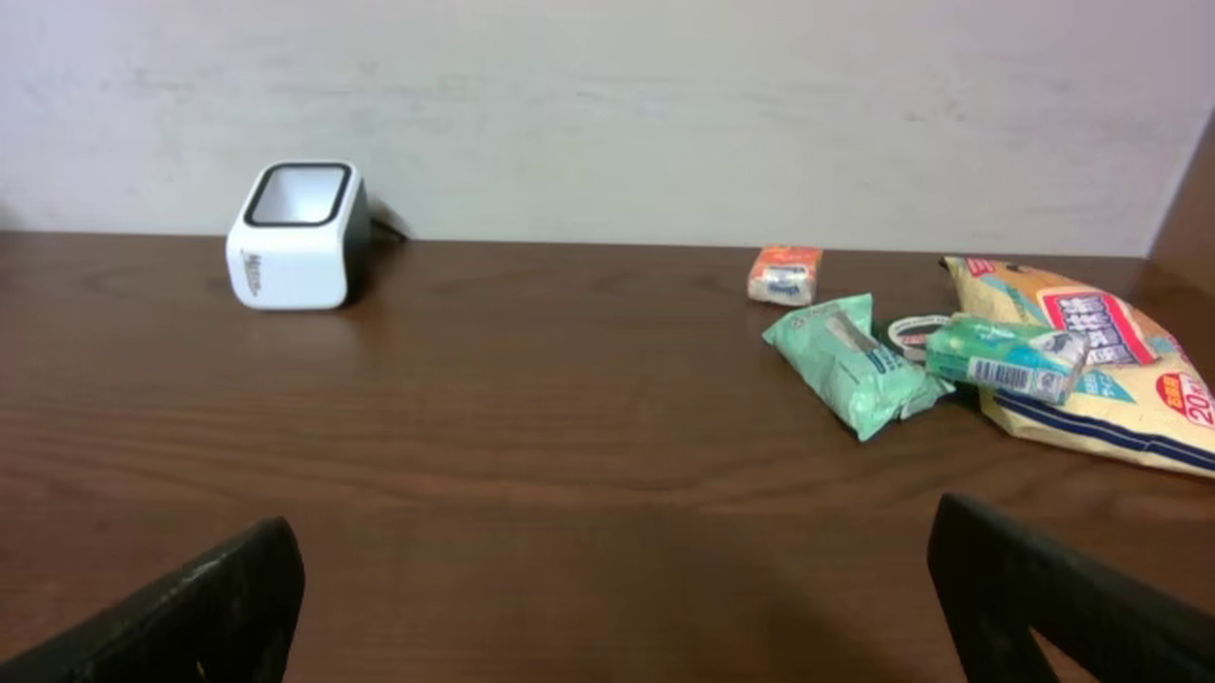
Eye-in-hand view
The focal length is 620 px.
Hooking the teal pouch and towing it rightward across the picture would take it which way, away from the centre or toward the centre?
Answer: Away from the centre
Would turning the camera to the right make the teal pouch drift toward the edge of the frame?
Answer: No
